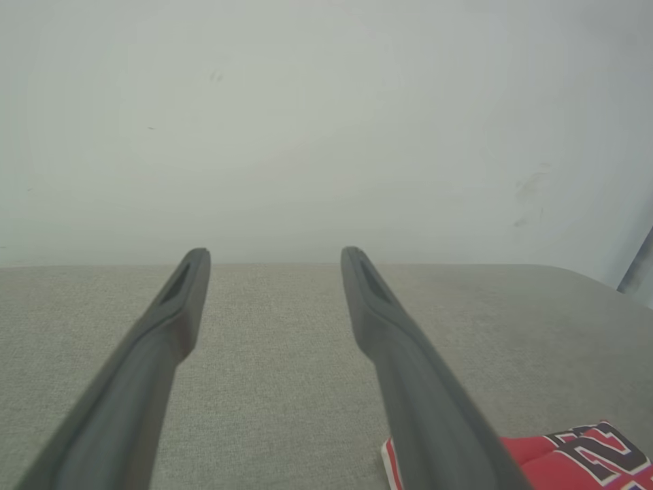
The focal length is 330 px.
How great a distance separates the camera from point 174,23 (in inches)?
18.71

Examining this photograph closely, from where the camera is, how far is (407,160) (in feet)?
2.316

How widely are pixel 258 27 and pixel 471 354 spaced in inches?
21.78

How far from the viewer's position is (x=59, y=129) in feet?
1.592

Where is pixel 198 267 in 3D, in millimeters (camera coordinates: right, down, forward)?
(-35, 6, 88)

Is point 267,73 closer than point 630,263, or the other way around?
point 267,73

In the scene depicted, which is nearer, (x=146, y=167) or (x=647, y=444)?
(x=647, y=444)

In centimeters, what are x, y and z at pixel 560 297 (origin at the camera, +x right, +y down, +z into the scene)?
(35.0, 7.8, 53.5)

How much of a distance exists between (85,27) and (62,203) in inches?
11.45

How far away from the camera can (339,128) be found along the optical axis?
63.0 centimetres

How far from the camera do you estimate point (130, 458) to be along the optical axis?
0.052m

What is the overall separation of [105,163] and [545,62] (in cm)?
87.4

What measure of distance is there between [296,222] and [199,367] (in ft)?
1.417

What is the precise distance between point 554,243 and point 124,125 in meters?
1.058

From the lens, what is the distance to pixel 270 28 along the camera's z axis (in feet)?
1.707

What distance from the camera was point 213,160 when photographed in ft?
1.909

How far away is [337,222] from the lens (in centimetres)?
71.5

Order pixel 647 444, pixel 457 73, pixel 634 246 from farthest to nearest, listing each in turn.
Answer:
pixel 634 246 → pixel 457 73 → pixel 647 444

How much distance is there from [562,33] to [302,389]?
83.6cm

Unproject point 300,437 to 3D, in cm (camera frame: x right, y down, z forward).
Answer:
(-1.9, 14.2, 24.8)

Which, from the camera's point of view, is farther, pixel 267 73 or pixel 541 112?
pixel 541 112

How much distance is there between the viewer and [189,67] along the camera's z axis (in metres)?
0.507

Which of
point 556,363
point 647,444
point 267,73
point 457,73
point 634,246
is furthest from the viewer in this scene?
point 634,246
